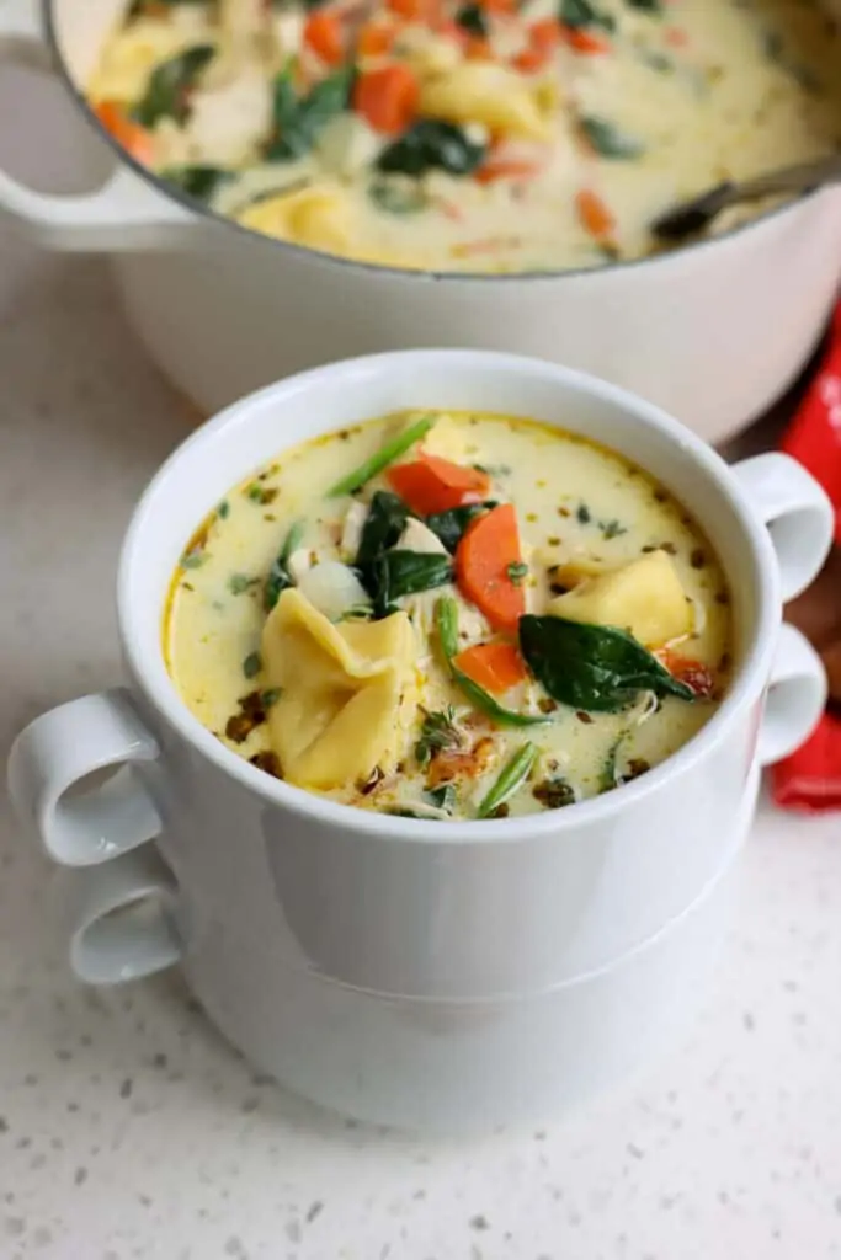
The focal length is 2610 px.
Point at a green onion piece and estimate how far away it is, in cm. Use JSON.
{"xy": [467, 683], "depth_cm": 45.0}
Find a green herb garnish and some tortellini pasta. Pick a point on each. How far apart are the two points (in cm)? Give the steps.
Green herb garnish: at (592, 665), depth ≈ 44.6 cm
Tortellini pasta: at (335, 693), depth ≈ 44.5 cm
Difference across the image ≈ 4.4 cm
Depth difference = 44.6 - 44.5 = 0.1 cm
Distance = √(difference across the image² + depth difference²) = √(4.4² + 0.1²) = 4.4 cm
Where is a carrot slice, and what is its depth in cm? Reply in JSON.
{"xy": [491, 567], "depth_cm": 46.6}
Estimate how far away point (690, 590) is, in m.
0.471
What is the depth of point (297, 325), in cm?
53.2
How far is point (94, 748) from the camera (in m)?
0.430
